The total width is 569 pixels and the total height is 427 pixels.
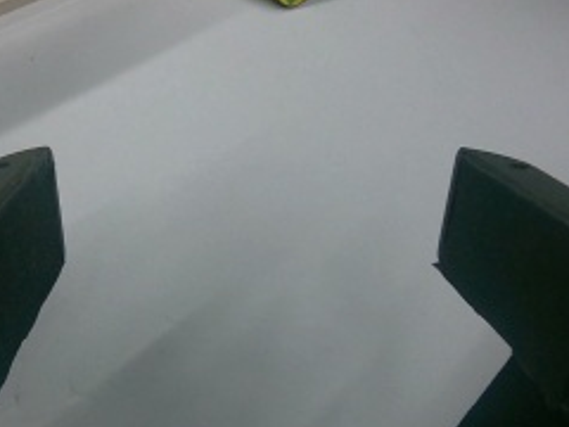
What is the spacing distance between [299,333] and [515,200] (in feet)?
0.200

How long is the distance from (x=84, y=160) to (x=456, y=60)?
0.142 meters

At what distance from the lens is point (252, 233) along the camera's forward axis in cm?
14.3

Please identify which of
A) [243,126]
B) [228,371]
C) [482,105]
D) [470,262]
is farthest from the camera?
[482,105]

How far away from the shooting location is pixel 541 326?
8.4 cm

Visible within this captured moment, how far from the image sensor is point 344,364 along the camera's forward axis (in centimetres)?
12.6

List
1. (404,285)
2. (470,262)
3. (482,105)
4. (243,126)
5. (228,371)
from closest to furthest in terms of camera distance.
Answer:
1. (470,262)
2. (228,371)
3. (404,285)
4. (243,126)
5. (482,105)

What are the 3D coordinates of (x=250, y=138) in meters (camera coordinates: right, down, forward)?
(-0.011, -0.024, 0.164)

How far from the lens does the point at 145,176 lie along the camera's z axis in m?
0.149

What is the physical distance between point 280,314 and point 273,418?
0.99 inches

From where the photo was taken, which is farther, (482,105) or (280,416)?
(482,105)

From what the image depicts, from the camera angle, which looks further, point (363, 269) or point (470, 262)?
point (363, 269)

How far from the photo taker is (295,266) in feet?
0.455

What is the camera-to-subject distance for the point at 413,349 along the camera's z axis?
130 millimetres

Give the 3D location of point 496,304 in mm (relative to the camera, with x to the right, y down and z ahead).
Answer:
(36, 16, 93)

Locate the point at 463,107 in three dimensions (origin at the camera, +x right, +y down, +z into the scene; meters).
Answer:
(0.061, -0.037, 0.187)

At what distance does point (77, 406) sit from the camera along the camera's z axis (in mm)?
109

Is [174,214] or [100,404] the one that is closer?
[100,404]

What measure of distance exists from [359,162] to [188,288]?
0.224ft

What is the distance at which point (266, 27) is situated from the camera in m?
0.200

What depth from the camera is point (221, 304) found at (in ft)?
0.423

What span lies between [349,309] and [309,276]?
13 mm
